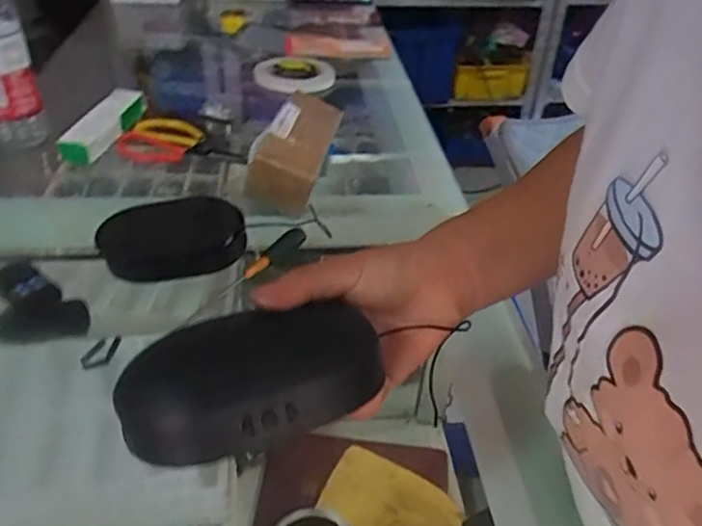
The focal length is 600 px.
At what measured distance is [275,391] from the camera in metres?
0.24

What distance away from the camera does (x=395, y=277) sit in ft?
0.99

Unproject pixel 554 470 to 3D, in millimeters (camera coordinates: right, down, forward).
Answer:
(138, 140, 408)

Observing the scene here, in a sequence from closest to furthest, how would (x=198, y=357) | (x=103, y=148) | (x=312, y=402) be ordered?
1. (x=312, y=402)
2. (x=198, y=357)
3. (x=103, y=148)

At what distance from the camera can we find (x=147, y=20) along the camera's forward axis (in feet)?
3.74

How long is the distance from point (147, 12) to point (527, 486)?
106.0 cm

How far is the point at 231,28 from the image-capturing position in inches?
40.28

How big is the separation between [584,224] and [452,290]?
77 mm

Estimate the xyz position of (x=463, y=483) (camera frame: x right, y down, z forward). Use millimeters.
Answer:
(130, 255, 698)

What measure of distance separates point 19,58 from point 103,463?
431mm

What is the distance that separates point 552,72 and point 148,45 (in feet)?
5.35

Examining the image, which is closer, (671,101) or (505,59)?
(671,101)

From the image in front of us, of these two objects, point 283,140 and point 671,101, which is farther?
point 283,140

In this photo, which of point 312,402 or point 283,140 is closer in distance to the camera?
point 312,402

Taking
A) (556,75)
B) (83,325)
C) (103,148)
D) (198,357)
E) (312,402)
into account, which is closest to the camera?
(312,402)

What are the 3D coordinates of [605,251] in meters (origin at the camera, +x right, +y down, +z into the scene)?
(0.108, -0.005, 0.256)

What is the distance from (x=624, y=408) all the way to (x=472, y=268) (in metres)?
0.11

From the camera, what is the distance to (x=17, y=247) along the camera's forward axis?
1.862 ft

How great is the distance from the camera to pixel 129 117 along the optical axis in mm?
725

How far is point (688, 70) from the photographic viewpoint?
23.0cm

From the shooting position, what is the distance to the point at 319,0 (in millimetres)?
1150

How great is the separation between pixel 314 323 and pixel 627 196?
5.79 inches

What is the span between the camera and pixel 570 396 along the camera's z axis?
29.6cm
